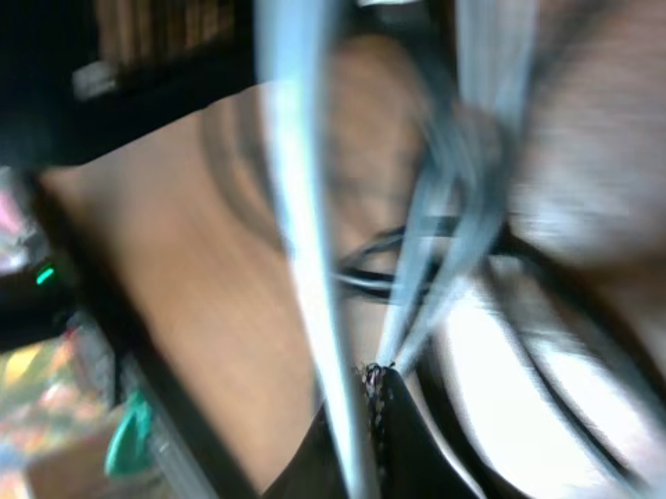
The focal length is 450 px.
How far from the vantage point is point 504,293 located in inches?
4.59

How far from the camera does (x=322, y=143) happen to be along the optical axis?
0.507 ft

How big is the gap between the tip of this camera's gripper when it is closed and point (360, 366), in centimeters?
7.1

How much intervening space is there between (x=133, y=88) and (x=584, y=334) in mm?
120

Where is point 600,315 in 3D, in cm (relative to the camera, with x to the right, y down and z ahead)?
(6.2, 1.5, 10.0)

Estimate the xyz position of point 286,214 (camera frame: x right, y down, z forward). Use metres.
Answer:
(-0.018, -0.014, 0.178)

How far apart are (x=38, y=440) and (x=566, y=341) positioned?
1548 mm

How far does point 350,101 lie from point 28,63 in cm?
8.2

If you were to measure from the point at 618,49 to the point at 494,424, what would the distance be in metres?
0.10

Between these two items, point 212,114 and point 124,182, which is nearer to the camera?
point 212,114

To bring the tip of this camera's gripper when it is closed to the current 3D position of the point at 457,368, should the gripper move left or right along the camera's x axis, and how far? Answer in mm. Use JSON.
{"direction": "right", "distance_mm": 32}

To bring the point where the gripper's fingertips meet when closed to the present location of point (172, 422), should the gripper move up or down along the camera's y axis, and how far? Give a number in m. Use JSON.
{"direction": "down", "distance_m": 0.072}

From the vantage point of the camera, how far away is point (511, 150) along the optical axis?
107 mm

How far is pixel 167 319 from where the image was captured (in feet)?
0.96

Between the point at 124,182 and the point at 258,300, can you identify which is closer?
the point at 258,300

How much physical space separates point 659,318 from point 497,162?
0.163ft

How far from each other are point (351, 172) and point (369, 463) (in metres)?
0.10

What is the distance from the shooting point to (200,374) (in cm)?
27.5

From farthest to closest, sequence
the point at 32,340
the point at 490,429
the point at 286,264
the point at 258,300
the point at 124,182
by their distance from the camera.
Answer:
the point at 32,340 > the point at 124,182 > the point at 258,300 > the point at 286,264 > the point at 490,429

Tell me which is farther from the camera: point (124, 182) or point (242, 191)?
point (124, 182)

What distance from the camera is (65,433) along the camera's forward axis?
52.13 inches

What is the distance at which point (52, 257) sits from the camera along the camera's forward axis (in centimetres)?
37.0

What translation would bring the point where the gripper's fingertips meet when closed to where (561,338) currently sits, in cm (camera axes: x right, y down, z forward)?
(5.1, -1.2, 1.3)

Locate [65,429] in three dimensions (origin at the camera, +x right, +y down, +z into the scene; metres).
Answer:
(-0.758, 0.512, 1.318)

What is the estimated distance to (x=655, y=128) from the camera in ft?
0.28

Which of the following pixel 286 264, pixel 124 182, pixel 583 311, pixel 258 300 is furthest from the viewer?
pixel 124 182

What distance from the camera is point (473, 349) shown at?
0.13 meters
